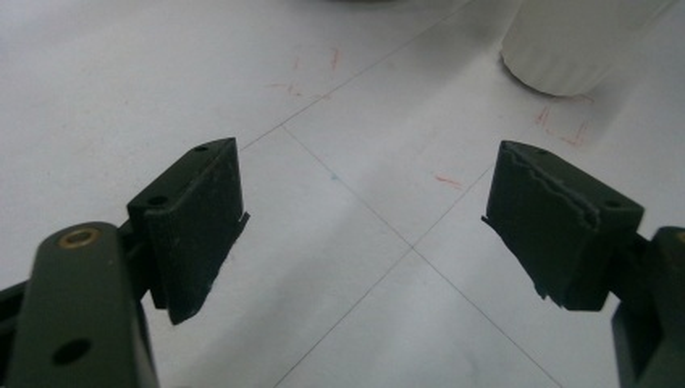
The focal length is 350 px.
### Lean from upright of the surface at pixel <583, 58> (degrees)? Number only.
3

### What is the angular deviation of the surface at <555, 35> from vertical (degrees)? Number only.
2

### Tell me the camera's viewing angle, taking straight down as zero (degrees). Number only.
30

